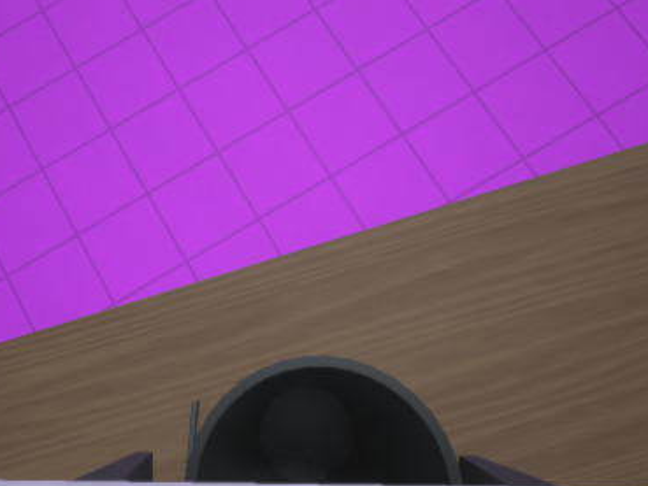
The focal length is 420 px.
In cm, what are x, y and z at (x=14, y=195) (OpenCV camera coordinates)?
(-17.8, -2.7, 22.7)

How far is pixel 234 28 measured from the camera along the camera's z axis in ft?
0.87

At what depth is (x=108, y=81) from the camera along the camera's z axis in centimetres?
25.1

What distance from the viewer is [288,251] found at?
0.23 meters

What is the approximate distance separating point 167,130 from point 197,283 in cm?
9.1

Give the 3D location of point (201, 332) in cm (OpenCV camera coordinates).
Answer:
(-6.6, 4.8, 21.4)

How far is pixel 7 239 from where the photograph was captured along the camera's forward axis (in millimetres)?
219

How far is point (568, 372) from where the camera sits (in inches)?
8.83

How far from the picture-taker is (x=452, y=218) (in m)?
0.24

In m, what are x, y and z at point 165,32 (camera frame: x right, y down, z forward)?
(-0.096, -0.122, 0.262)

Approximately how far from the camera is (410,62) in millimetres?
267

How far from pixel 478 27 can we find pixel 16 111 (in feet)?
0.89

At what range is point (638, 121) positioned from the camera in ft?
0.87

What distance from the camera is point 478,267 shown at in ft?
0.77
